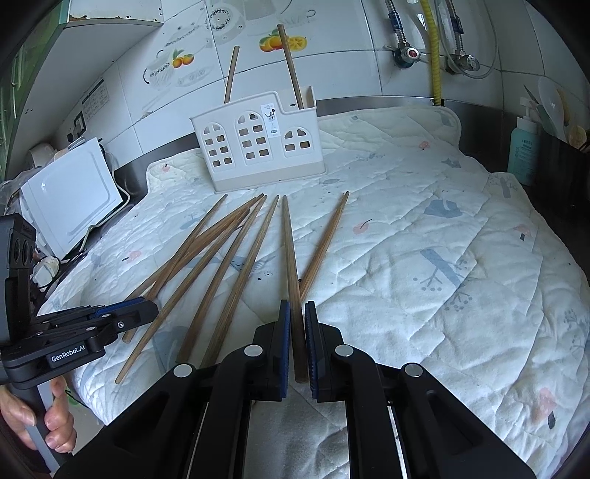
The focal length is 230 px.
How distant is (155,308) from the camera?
0.161m

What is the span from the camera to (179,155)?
489 mm

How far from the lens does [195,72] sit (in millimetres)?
375

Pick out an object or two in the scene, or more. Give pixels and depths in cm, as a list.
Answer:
- single chopstick (290, 251): 18.6 cm
- holder (258, 144): 30.7 cm

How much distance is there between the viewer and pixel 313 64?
348mm

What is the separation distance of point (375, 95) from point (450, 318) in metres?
0.453

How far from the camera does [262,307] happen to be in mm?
156

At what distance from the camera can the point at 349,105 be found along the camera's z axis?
1.257 feet

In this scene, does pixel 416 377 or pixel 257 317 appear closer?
pixel 416 377

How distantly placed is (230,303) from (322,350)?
9.6cm

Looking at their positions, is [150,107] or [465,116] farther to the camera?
[150,107]

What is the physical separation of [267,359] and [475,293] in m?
0.142

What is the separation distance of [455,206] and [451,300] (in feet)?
0.437

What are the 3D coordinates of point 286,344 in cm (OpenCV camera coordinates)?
(-0.3, 3.7, 8.4)

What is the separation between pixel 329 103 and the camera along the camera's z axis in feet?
1.291

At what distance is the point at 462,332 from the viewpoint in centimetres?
10.2

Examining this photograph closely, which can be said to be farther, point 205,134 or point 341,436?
point 205,134

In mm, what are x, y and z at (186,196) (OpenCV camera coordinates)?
(-210, -105, 398)
